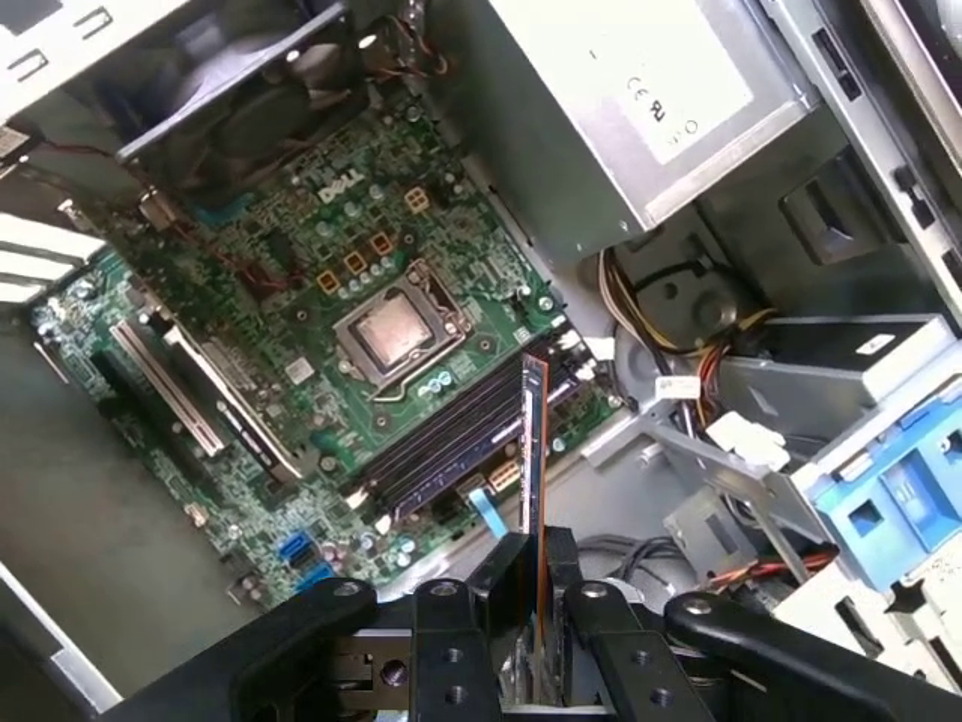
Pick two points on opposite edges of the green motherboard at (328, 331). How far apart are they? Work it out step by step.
Actual span ~ 24.4 cm
Endpoints: (144, 460), (496, 216)
Apparent span = sqrt((496 - 144)**2 + (460 - 216)**2) = 428 px
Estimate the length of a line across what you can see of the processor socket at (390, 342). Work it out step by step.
Actual span ~ 6.7 cm
Endpoints: (358, 369), (450, 295)
Apparent span = sqrt((450 - 358)**2 + (369 - 295)**2) = 118 px
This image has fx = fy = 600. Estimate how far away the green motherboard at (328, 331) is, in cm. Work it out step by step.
Distance from the camera = focal length * actual span / apparent span = 600 * 24.4 / 428 = 34.2 cm
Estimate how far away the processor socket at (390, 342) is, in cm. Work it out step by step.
Distance from the camera = focal length * actual span / apparent span = 600 * 6.7 / 118 = 34.1 cm
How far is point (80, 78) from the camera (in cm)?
17.6
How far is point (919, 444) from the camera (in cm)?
21.5
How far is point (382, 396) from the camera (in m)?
0.346
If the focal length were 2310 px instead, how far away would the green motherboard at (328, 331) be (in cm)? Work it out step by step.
Distance from the camera = focal length * actual span / apparent span = 2310 * 24.4 / 428 = 131.7 cm
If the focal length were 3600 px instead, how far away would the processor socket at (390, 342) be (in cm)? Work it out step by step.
Distance from the camera = focal length * actual span / apparent span = 3600 * 6.7 / 118 = 204.4 cm
